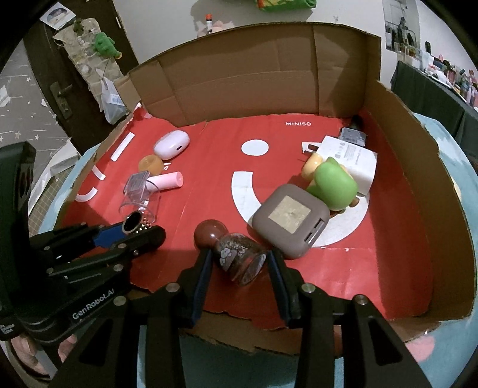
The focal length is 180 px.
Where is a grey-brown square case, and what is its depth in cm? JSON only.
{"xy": [291, 219], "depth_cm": 12.3}
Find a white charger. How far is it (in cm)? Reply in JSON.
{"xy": [349, 161], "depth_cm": 13.5}
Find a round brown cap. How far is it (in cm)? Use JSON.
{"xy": [208, 232], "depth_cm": 12.9}
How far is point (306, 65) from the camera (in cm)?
16.6
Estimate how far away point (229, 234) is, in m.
0.120
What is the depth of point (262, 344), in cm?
7.0
